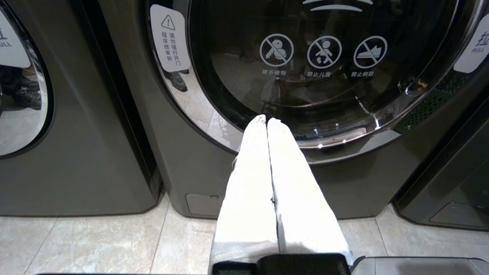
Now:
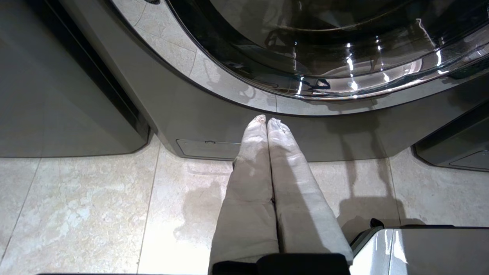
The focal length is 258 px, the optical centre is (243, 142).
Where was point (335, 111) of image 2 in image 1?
[314, 160]
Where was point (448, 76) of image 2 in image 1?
[390, 130]
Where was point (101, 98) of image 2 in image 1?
[130, 156]
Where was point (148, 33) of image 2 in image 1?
[181, 98]
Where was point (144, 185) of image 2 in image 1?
[150, 242]
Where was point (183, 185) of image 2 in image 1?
[186, 242]
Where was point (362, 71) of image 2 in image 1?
[326, 129]
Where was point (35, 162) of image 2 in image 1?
[52, 221]
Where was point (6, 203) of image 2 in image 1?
[15, 260]
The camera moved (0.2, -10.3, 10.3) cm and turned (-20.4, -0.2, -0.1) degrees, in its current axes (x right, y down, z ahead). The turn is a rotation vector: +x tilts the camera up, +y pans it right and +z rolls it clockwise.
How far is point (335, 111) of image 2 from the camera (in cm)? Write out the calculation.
Match in image 1: (314, 160)
Lens distortion: small
With the camera's turn undone = (314, 160) rotated by (20.4, 0.2, 0.1) degrees = (318, 66)
Disparity in y = 66 - 111 = -45 px
Pixels from centre = 66 - 142 = -76 px
Depth = (focal length * move down - pixels from centre * move ahead) / disparity = (258 * (-10.3) - (-76) * 10.3) / (-45) = (-2657.4 - (-782.8)) / (-45) = -1874.6 / (-45) = 41.7 cm
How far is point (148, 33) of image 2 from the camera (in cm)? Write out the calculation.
Match in image 1: (181, 98)
Lens distortion: small
With the camera's turn undone = (181, 98) rotated by (20.4, 0.2, 0.1) degrees = (174, -7)
Disparity in y = -7 - 33 = -40 px
Pixels from centre = -7 - 142 = -149 px
Depth = (focal length * move down - pixels from centre * move ahead) / disparity = (258 * (-10.3) - (-149) * 10.3) / (-40) = (-2657.4 - (-1534.7)) / (-40) = -1122.7 / (-40) = 28.1 cm
